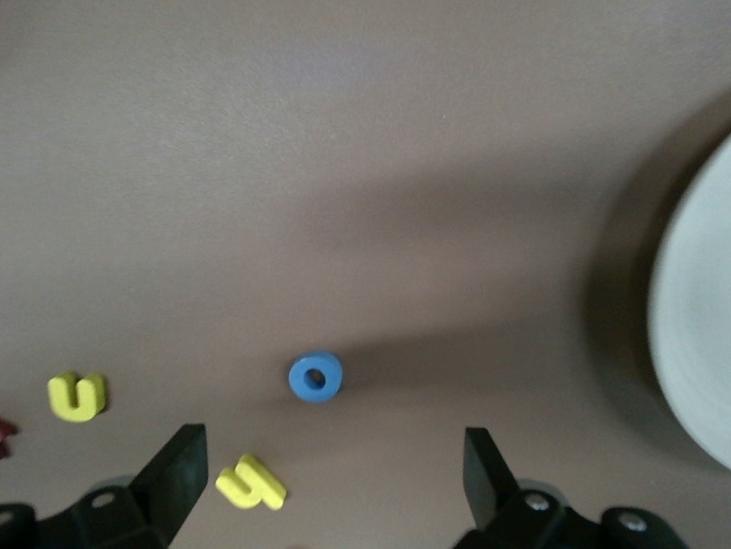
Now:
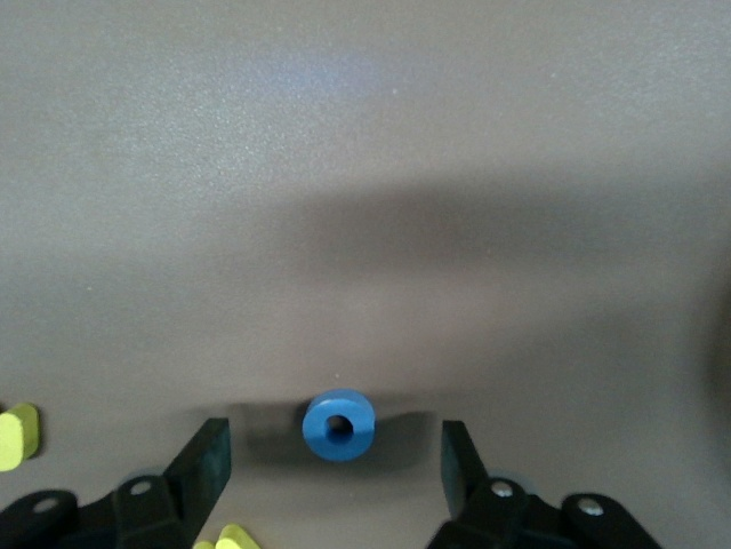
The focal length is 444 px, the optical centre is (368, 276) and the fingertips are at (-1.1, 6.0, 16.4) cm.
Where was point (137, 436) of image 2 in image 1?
[172, 394]
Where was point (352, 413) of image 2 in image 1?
[323, 367]
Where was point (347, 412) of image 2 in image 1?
[319, 366]
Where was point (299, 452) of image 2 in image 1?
[287, 395]
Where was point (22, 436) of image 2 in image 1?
[94, 396]
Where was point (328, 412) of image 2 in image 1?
[305, 367]
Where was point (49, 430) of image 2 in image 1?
[112, 391]
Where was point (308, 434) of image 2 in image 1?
[293, 383]
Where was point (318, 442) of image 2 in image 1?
[300, 388]
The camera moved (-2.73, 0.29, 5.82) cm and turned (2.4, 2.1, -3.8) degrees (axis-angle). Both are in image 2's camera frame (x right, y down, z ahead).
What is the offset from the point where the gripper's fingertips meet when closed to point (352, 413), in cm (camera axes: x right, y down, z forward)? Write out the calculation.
Same point in image 1: (323, 367)
Lens distortion: small
Without the rotation = (323, 367) rotated by (-2.4, -2.1, 3.8) degrees = (299, 383)
Shift in x = 299 - 352 = -53 px
Pixels from centre = 299 - 368 = -69 px
Depth = (focal length · move right - pixels from centre · move ahead) / shift = (444 · (-2.73) - (-69) · 5.82) / (-53) = (-1212.12 - (-401.58)) / (-53) = -810.54 / (-53) = 15.3 cm
Right of the camera = (x - centre x) · depth / focal length = (352 - 368) · 15.3 / 444 = -0.6 cm
Down from the camera = (y - centre y) · depth / focal length = (413 - 276) · 15.3 / 444 = 4.7 cm
From the fingertips = (right, down, depth) - fingertips = (-0.6, 4.7, 15.3) - (-1.1, 6.0, 16.4) = (0.5, -1.3, -1.1) cm
Would the fingertips close on that exact spot? maybe
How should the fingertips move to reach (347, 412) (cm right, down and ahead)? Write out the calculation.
Same point in image 1: (319, 366)
Lens distortion: small
Without the rotation = (319, 366) rotated by (-2.4, -2.1, 3.8) degrees = (295, 382)
Shift in x = 295 - 347 = -52 px
Pixels from centre = 295 - 368 = -73 px
Depth = (focal length · move right - pixels from centre · move ahead) / shift = (444 · (-2.73) - (-73) · 5.82) / (-52) = (-1212.12 - (-424.86)) / (-52) = -787.26 / (-52) = 15.1 cm
Right of the camera = (x - centre x) · depth / focal length = (347 - 368) · 15.1 / 444 = -0.7 cm
Down from the camera = (y - centre y) · depth / focal length = (412 - 276) · 15.1 / 444 = 4.6 cm
From the fingertips = (right, down, depth) - fingertips = (-0.7, 4.6, 15.1) - (-1.1, 6.0, 16.4) = (0.4, -1.4, -1.3) cm
Would the fingertips close on that exact spot? maybe
